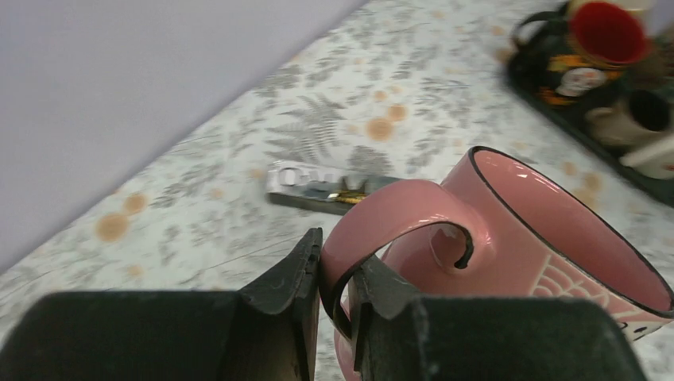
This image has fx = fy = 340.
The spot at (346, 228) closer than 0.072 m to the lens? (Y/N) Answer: N
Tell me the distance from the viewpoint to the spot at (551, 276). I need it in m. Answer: Somewhere near 0.105 m.
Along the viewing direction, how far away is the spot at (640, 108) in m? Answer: Depth: 0.468 m.
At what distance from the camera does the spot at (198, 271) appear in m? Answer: Maybe 0.431 m.
